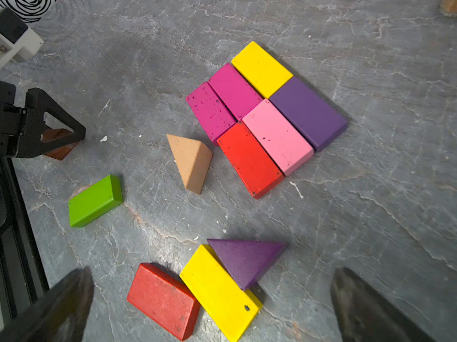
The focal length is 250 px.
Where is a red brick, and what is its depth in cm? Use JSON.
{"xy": [163, 300], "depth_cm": 20.0}
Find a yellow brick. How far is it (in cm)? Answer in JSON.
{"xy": [219, 296], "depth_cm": 18.5}
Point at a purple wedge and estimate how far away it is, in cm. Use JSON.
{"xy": [244, 259], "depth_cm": 17.3}
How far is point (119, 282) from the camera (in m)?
0.237
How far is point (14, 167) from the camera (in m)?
0.366
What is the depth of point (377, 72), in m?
0.210
